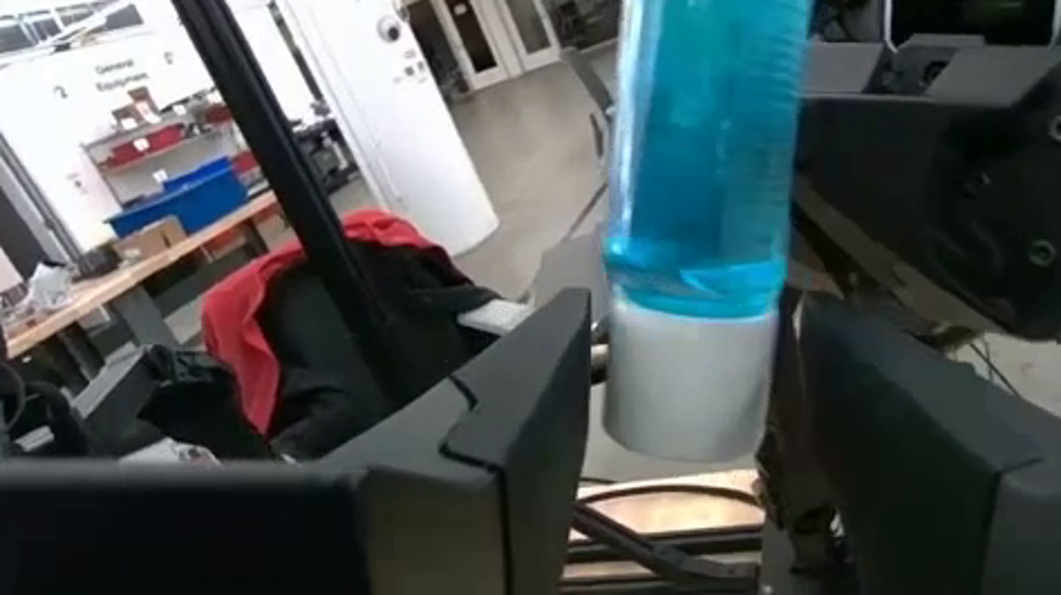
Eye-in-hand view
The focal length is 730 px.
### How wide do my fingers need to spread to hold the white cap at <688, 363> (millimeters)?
25 millimetres

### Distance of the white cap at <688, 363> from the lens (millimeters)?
107 millimetres

